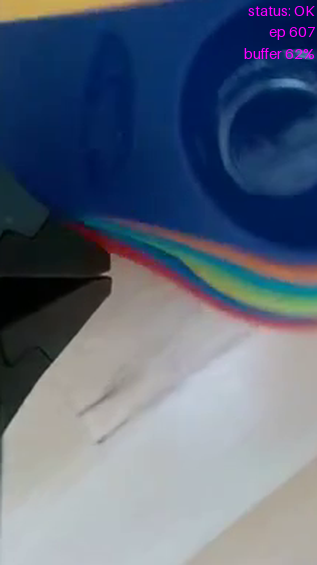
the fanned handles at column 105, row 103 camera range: 99 millimetres
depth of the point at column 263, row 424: 158 millimetres
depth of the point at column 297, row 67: 110 millimetres
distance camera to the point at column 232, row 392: 157 millimetres
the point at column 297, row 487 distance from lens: 158 millimetres
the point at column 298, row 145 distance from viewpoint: 112 millimetres
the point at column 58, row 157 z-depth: 100 millimetres
